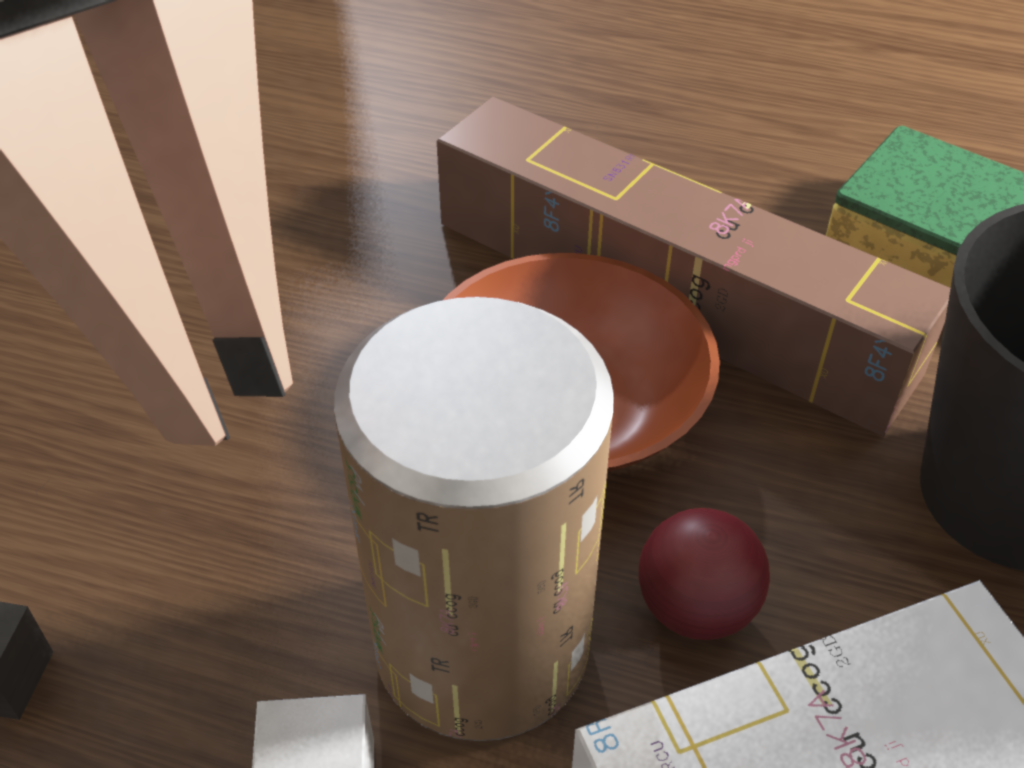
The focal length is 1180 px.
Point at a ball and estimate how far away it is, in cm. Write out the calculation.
Position in the image: (704, 574)
Opposite edges: (638, 574), (769, 574)
Size in the image = 769 - 638 = 131 px
Actual size ~ 3.9 cm
Distance = focal length * actual size / size in the image = 1180 * 3.9 / 131 = 35.1 cm
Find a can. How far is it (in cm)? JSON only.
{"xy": [477, 508], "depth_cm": 25.8}
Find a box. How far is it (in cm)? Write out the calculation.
Position in the image: (707, 249)
Opposite edges: (438, 162), (927, 366)
Size in the image = sqrt((927 - 438)**2 + (366 - 162)**2) = 530 px
Actual size ~ 20.4 cm
Distance = focal length * actual size / size in the image = 1180 * 20.4 / 530 = 45.4 cm
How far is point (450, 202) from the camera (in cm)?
48.9
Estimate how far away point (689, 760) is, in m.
0.282
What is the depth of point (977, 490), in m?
0.367
